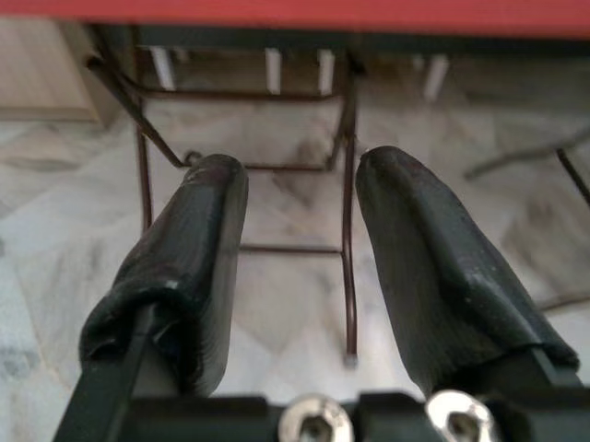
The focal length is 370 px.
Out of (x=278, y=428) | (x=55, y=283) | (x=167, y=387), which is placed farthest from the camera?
(x=55, y=283)

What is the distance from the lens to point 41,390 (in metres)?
0.723

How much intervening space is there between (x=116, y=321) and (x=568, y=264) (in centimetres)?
109.4

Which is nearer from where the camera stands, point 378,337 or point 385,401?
point 385,401

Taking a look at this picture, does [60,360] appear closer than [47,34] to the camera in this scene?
Yes

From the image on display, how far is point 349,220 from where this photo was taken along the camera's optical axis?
2.420 ft

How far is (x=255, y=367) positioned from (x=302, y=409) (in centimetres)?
74.6

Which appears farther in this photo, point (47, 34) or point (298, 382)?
point (47, 34)

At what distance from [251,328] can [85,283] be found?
1.348 ft

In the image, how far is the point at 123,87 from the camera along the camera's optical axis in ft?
1.963

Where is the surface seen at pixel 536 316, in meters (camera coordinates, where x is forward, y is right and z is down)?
(0.086, 0.057, 0.023)

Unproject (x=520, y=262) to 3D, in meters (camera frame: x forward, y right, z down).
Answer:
(0.906, 0.565, 0.113)

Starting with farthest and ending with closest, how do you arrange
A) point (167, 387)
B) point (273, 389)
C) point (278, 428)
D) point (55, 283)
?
point (55, 283), point (273, 389), point (167, 387), point (278, 428)

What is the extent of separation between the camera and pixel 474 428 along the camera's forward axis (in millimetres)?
63

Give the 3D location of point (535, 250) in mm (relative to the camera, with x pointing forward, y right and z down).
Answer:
(931, 618, 83)

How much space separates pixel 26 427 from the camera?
0.685 metres

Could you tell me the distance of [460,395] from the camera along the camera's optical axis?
0.063 m

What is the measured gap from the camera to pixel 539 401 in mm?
70

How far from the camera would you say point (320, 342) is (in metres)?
0.783

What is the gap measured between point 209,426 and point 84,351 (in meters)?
0.039

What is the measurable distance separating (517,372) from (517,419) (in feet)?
0.046

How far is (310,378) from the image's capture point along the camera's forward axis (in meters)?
0.737

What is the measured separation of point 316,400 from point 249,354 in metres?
0.756
